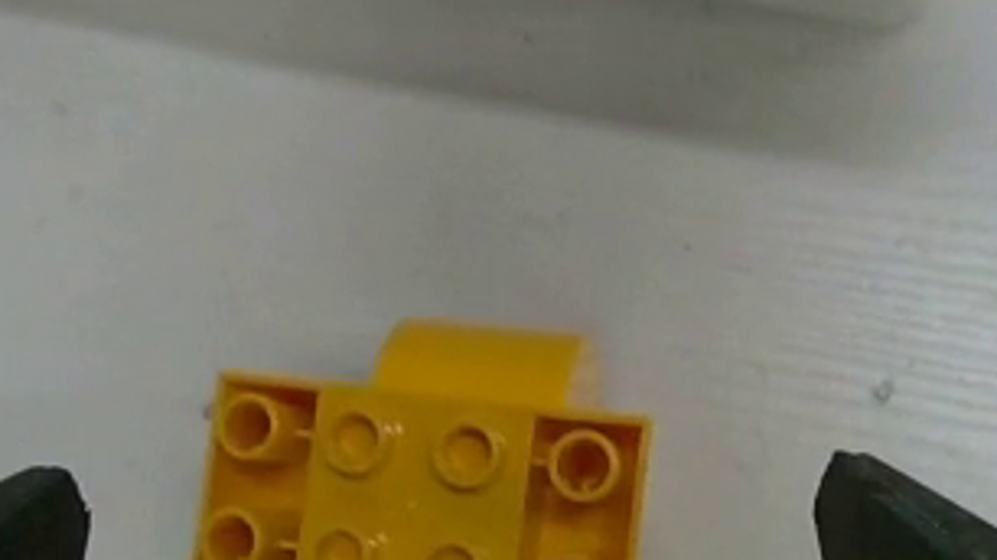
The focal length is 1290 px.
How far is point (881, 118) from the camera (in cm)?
24.1
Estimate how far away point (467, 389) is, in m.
0.20
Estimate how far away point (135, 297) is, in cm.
26.8
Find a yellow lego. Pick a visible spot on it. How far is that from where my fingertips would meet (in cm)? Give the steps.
Where the fingertips would meet: pixel (446, 491), depth: about 14.9 cm
Yellow lego: pixel (444, 503), depth: about 17.6 cm
Ahead = object depth - fingertip depth = 17.6 - 14.9 = 2.7 cm
Right of the fingertips: about -0.1 cm
Down from the fingertips: about 0.5 cm
Total distance = sqrt(ahead^2 + right^2 + down^2) = sqrt(2.7^2 + (-0.1)^2 + 0.5^2) = 2.7 cm
